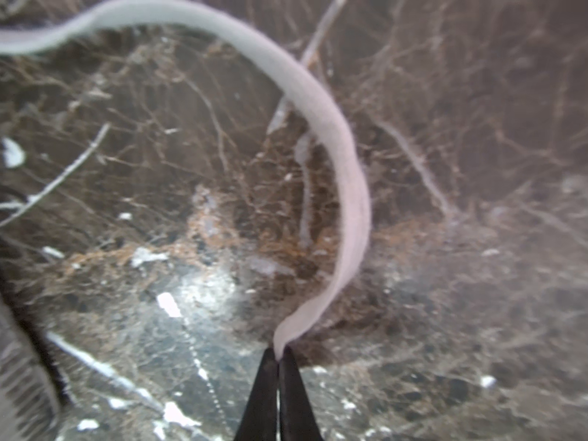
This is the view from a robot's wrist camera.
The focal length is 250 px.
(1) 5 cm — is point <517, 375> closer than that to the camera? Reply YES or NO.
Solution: NO
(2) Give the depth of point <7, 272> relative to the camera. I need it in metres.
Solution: 0.088 m
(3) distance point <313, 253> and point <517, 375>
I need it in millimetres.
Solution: 88 mm
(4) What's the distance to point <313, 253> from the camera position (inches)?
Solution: 3.2 in
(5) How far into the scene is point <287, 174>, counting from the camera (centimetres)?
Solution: 7.5 cm
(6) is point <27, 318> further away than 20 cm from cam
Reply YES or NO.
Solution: NO
